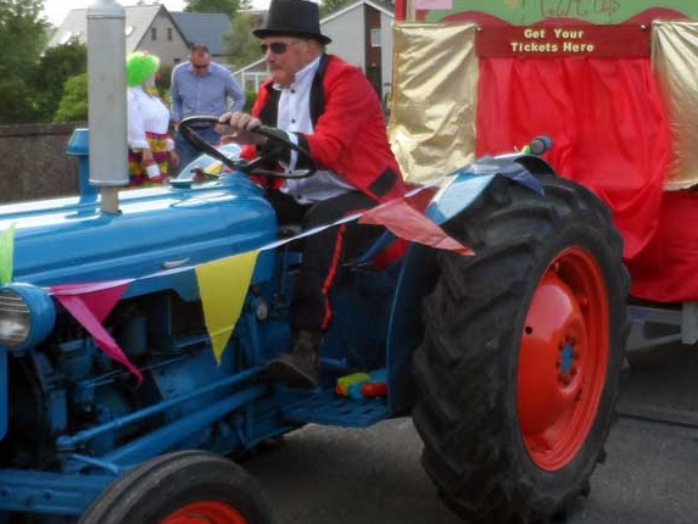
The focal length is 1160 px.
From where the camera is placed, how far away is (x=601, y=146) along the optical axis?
18.9 feet

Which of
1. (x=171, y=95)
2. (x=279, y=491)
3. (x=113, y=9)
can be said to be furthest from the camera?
(x=171, y=95)

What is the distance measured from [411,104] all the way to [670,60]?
1.61 m

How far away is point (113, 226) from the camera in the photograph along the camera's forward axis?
3407mm

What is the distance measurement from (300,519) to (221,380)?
952mm

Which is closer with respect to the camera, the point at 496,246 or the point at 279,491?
the point at 496,246

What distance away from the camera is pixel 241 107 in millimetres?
8173

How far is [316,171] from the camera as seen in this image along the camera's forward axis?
4157mm

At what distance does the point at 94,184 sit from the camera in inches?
133

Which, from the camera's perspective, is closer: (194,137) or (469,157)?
(194,137)

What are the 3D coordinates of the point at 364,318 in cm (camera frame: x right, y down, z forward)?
(6, 21, 428)

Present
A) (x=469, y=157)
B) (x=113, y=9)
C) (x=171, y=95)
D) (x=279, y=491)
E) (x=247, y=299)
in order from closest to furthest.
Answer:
1. (x=113, y=9)
2. (x=247, y=299)
3. (x=279, y=491)
4. (x=469, y=157)
5. (x=171, y=95)

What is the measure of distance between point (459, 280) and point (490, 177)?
0.56m

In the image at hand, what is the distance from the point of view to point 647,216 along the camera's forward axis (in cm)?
545

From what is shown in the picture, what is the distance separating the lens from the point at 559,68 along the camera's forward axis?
232 inches

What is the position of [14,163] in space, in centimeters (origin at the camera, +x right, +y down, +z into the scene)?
(-292, -86, 1022)

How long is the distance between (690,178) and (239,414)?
263 centimetres

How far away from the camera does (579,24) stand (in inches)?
229

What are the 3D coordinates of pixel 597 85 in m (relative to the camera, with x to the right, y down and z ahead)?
(1.25, -0.88, 5.77)

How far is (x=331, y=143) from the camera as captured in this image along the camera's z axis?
13.4 feet

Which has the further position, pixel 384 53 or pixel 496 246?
pixel 384 53

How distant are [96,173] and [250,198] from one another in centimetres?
82

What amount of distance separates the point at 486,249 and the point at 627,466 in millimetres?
1615
